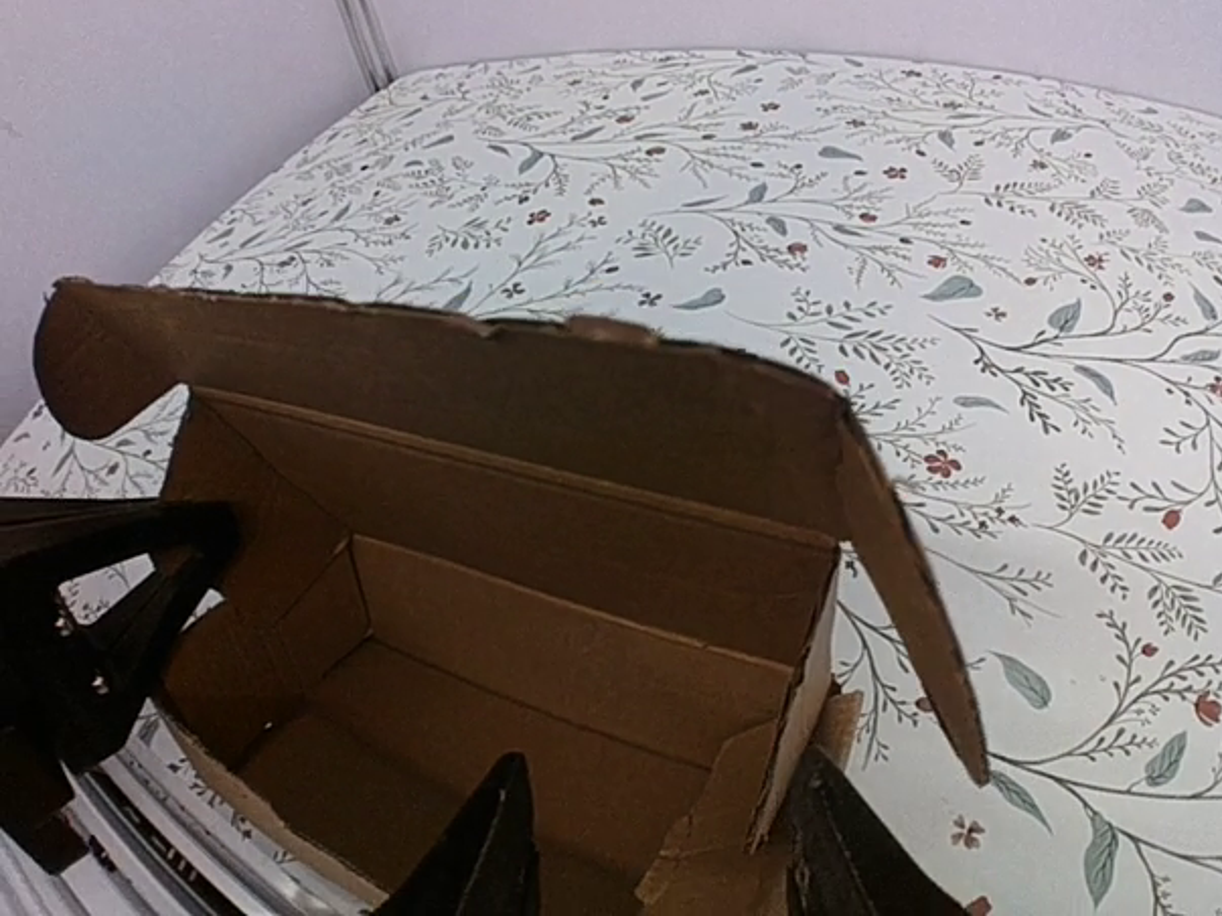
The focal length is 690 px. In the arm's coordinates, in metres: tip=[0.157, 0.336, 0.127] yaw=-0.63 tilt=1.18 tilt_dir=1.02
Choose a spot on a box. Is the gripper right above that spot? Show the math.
Box: at (548, 542)
Going straight down, the gripper lands at: (715, 843)
Offset right in the picture ≈ -0.030 m
Offset up in the picture ≈ 0.063 m
Picture right, in the arm's axes = (cos(yaw), sin(yaw)) = (cos(-0.63), sin(-0.63)) = (0.808, -0.589)
Picture up, in the arm's axes = (-sin(yaw), cos(yaw)) = (0.589, 0.808)
Move = offset right · picture right + offset up · picture up = -0.030 · (0.808, -0.589) + 0.063 · (0.589, 0.808) = (0.013, 0.069) m
Target = tip + move = (0.157, 0.336) + (0.013, 0.069) = (0.170, 0.405) m
Length of the move = √(0.013² + 0.069²) = 0.070 m
Lined up (within 0.02 m)? 0.070 ≥ 0.02, so no
